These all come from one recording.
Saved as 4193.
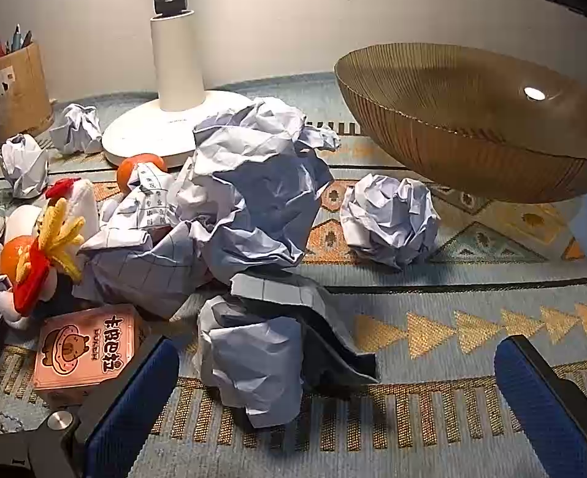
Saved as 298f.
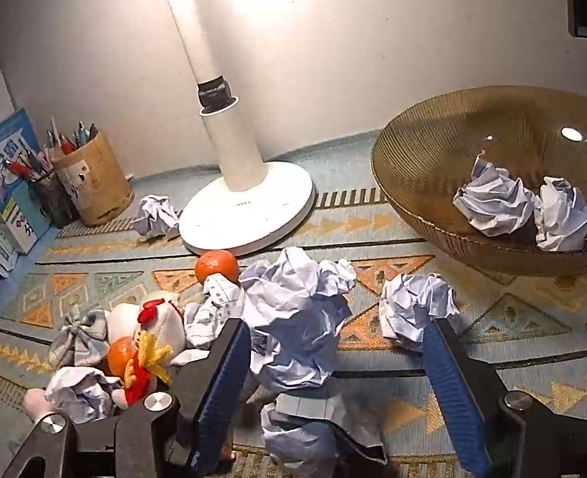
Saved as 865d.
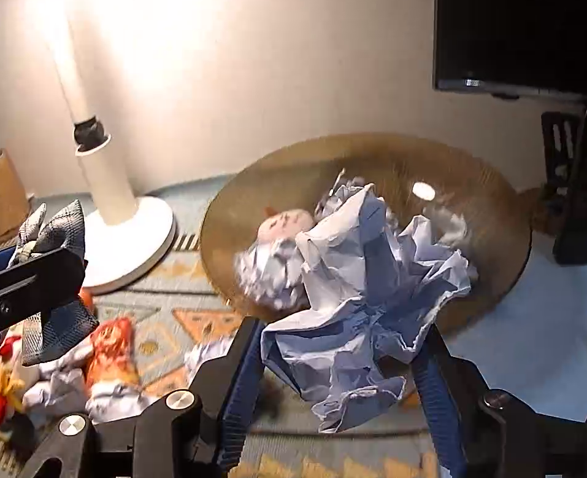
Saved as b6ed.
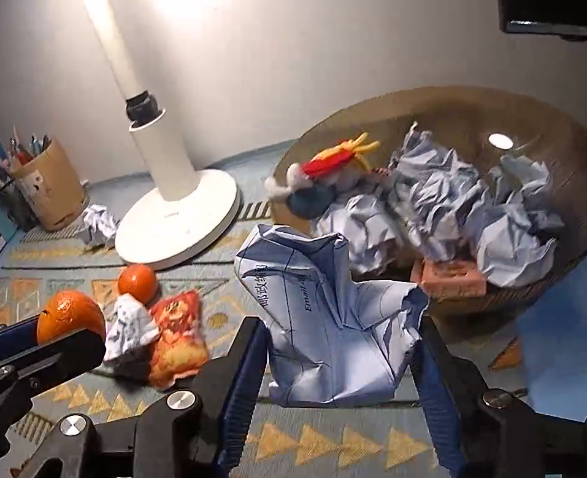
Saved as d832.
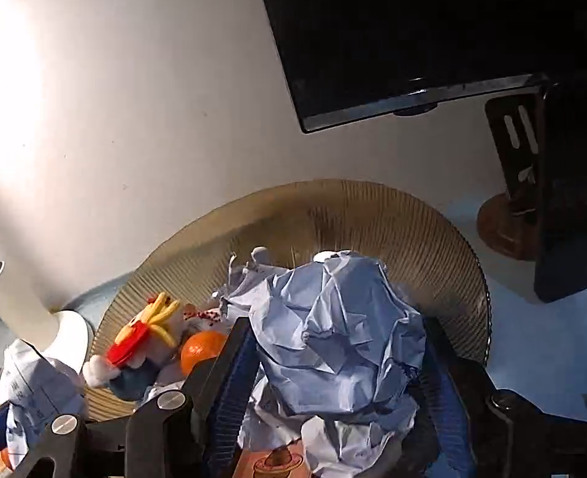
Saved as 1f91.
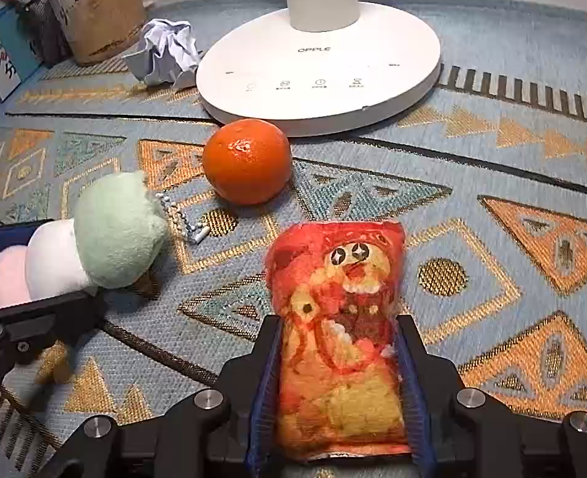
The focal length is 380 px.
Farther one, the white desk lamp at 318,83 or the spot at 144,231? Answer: The white desk lamp at 318,83.
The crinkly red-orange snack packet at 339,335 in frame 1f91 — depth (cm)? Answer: ~10.4 centimetres.
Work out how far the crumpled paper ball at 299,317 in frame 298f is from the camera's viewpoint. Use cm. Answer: ~18.3 centimetres.
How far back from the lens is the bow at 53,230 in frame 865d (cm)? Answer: ~12.2 centimetres.
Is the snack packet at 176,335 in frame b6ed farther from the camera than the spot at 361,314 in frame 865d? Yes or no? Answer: Yes.
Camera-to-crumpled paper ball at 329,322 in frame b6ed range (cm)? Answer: ~11.3 centimetres.
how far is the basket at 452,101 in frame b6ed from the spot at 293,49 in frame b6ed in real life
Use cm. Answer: ~17.6 centimetres.
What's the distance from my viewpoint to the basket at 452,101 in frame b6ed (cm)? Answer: ~35.0 centimetres.
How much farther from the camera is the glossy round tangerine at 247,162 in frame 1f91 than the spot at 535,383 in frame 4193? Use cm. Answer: 7.7 centimetres.
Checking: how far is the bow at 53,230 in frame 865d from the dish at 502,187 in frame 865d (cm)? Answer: ~32.8 centimetres.
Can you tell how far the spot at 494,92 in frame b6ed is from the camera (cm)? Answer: ~31.5 centimetres.
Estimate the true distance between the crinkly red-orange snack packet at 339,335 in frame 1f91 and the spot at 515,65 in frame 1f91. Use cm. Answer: ~22.0 centimetres.
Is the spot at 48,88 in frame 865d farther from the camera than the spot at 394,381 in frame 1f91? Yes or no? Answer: Yes.
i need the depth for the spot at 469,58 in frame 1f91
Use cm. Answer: ~21.2 centimetres.
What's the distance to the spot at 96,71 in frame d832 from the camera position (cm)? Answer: ~25.9 centimetres.
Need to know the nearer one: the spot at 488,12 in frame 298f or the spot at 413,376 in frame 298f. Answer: The spot at 413,376 in frame 298f.
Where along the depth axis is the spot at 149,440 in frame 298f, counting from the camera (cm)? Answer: ~6.5 centimetres.
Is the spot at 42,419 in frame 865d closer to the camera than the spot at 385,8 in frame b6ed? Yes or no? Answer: Yes.
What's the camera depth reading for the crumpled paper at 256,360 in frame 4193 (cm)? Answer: ~12.6 centimetres.
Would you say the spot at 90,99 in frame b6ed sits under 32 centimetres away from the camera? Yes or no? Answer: No.
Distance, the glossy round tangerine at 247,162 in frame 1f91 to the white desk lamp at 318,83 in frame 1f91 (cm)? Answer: ~7.3 centimetres.
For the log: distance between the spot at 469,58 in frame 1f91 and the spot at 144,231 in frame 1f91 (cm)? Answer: ~22.2 centimetres.
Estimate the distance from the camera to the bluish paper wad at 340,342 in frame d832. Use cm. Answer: ~9.4 centimetres.
